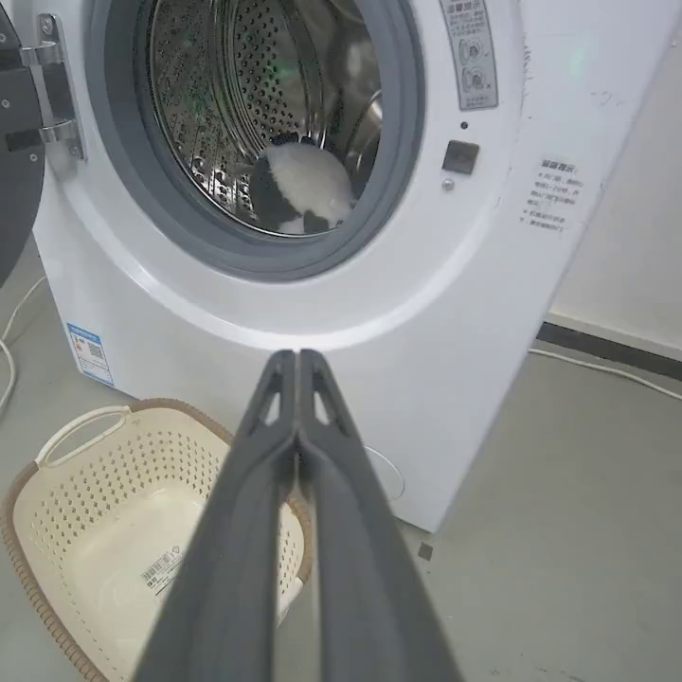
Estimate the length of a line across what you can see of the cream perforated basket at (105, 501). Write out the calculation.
Actual size ≈ 25.6 cm
Endpoints: (49, 631), (149, 400)
Size in pixels = sqrt((149 - 49)^2 + (631 - 400)^2) = 252 px
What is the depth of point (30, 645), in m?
0.496
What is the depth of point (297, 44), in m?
0.680
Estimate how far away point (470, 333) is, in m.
0.397
